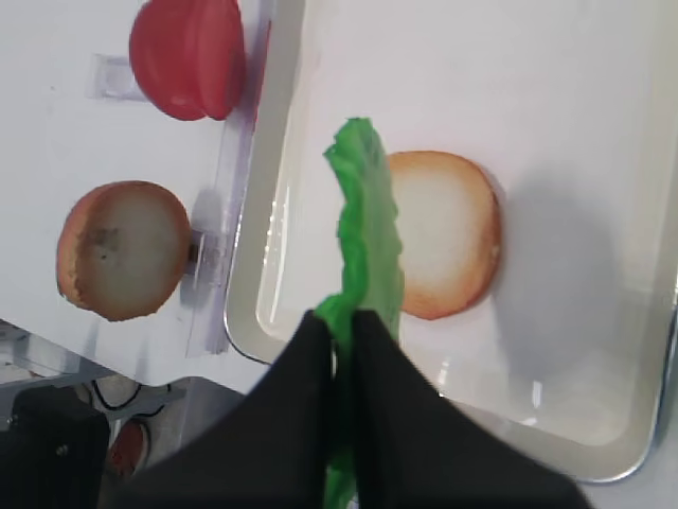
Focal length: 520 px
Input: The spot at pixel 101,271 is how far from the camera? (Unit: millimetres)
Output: Close to 322 millimetres.
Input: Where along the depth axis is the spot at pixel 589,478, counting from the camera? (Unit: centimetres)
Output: The spot at pixel 589,478 sits about 24.7 centimetres away.
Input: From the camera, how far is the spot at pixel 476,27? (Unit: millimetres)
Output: 305 millimetres.
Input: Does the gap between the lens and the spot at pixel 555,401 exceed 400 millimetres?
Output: No.
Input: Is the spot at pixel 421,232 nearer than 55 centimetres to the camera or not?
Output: Yes.
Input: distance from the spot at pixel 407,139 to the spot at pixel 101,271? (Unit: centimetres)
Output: Estimated: 20.7 centimetres.
